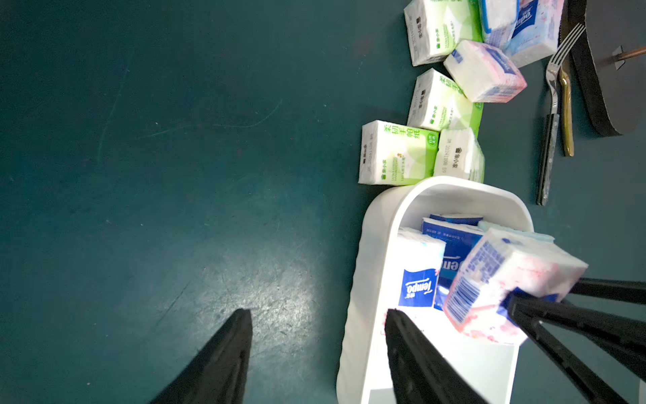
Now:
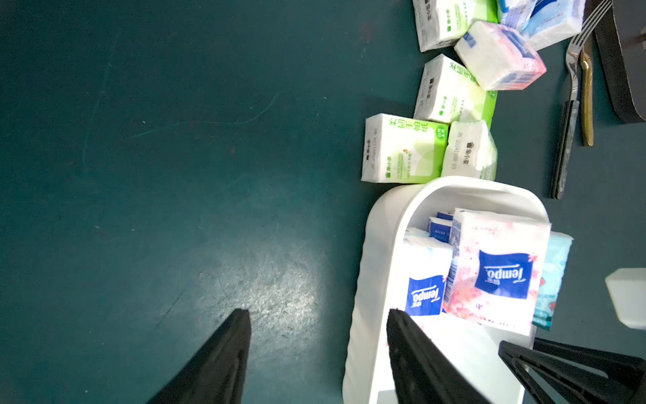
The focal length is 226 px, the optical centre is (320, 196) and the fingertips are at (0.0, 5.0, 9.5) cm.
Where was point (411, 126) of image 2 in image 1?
[405, 132]
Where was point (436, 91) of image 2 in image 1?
[428, 101]
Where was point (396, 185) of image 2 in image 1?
[391, 187]
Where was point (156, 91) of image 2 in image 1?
[169, 95]
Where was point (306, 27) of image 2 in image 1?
[308, 41]
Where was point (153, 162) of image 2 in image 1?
[164, 161]
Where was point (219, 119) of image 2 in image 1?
[226, 122]
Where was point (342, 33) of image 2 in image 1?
[341, 47]
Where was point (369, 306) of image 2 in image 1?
[364, 299]
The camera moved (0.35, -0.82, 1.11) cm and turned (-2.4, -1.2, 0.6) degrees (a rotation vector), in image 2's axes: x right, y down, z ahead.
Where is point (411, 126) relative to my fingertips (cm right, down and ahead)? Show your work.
Same point in image 1: (405, 132)
Lens distortion: small
With the camera's turn undone = (405, 132) rotated by (2.4, 1.2, -0.6) degrees = (411, 120)
Parallax in y = 120 - 126 = -6 px, too small to triangulate
Depth ~ 18.9 cm
Right of the camera ~ 7.7 cm
Down from the camera ~ -5.5 cm
Offset = (right, down, depth) - fingertips = (7.7, -5.5, 18.9) - (0.0, 5.0, 9.5) = (7.7, -10.5, 9.4) cm
Would the fingertips close on that exact spot? no
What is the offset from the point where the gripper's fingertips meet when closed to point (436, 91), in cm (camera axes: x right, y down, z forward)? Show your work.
Same point in image 1: (428, 101)
Lens distortion: small
With the camera's turn undone = (428, 101) rotated by (2.4, 1.2, -0.6) degrees = (435, 87)
Parallax in y = 87 - 91 = -4 px, too small to triangulate
Depth ~ 19.5 cm
Right of the camera ~ 10.1 cm
Down from the camera ~ -8.5 cm
Offset = (right, down, depth) - fingertips = (10.1, -8.5, 19.5) - (0.0, 5.0, 9.5) = (10.1, -13.5, 10.0) cm
Would the fingertips close on that exact spot? no
